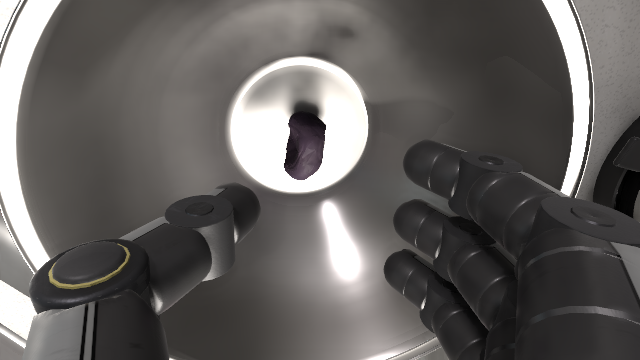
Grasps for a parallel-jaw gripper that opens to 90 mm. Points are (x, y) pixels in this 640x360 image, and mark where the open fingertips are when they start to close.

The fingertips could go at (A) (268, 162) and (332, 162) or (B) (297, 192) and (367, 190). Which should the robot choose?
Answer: A

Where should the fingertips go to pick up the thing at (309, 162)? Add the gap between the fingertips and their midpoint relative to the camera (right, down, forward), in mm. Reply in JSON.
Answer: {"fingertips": [[274, 137], [333, 144]], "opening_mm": 47, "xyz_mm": [-12, -30, 251]}

